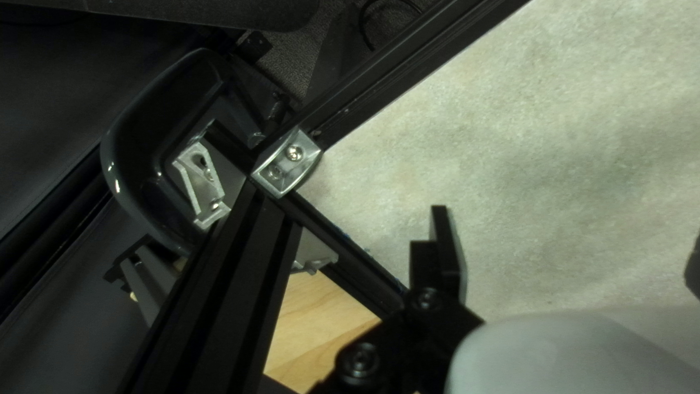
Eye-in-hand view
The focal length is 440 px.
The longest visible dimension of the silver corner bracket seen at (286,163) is 3.5 centimeters.
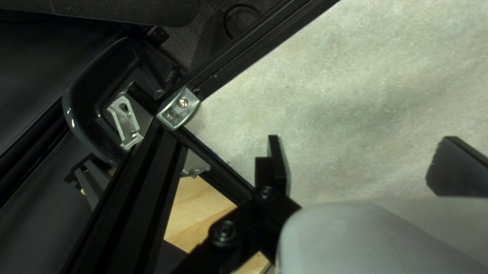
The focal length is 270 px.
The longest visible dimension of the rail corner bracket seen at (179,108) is 3.5 centimeters.
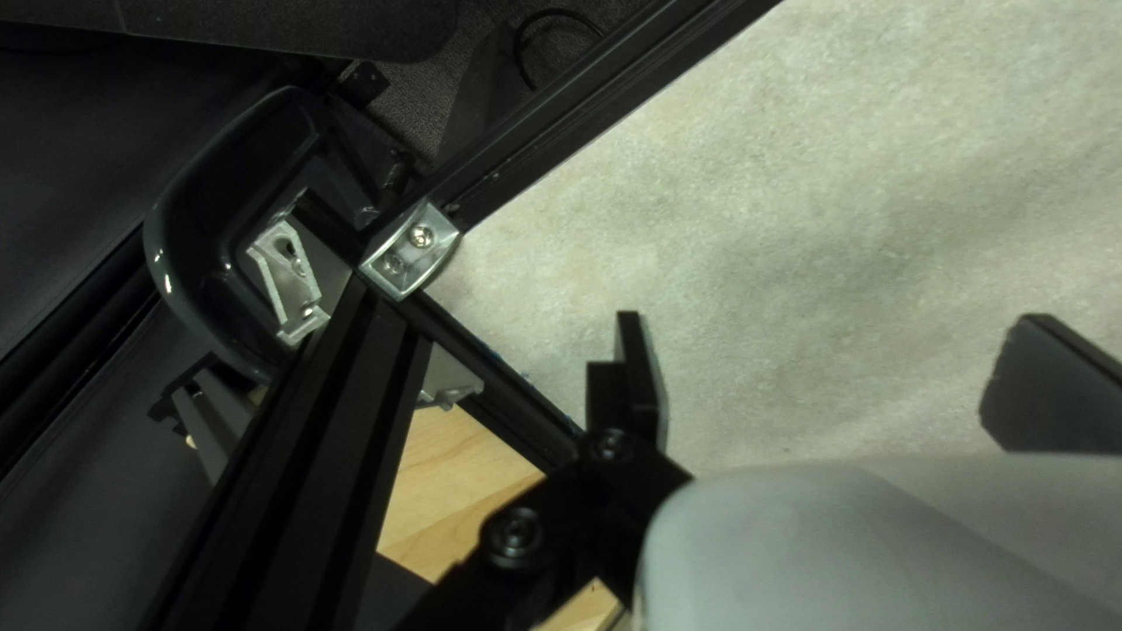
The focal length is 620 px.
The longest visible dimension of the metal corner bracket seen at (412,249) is 3.5 centimeters.
